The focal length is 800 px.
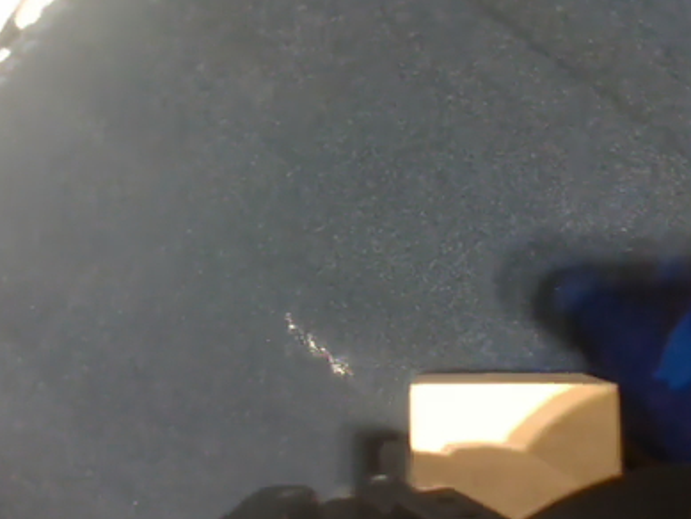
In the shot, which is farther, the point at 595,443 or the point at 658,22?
the point at 658,22

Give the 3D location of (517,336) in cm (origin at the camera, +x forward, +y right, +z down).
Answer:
(24.3, 5.3, 2.4)

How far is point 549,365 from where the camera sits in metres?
0.241

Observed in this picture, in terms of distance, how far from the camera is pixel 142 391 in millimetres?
255

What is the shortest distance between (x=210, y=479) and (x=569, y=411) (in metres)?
0.117

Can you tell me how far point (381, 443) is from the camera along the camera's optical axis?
245 mm

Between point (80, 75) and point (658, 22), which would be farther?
point (80, 75)

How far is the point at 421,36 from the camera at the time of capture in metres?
0.253

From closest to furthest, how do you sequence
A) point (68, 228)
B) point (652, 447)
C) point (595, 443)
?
1. point (595, 443)
2. point (652, 447)
3. point (68, 228)

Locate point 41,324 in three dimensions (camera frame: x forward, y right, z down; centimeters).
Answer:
(26.1, -9.6, 2.1)

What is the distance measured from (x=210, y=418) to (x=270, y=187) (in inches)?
2.94

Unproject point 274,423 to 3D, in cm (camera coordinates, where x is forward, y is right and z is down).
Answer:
(25.0, -2.2, 5.1)

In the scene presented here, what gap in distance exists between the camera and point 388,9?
254mm

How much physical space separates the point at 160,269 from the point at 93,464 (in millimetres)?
65

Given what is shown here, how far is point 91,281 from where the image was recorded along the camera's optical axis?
26.0 centimetres

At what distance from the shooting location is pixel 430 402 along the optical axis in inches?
7.74

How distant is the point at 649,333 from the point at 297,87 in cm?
13.2

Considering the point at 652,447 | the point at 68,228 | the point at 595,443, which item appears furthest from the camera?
the point at 68,228

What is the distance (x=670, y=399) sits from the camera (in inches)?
9.31

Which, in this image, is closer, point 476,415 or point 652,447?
point 476,415

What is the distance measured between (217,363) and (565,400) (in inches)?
4.38

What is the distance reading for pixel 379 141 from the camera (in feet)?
0.827
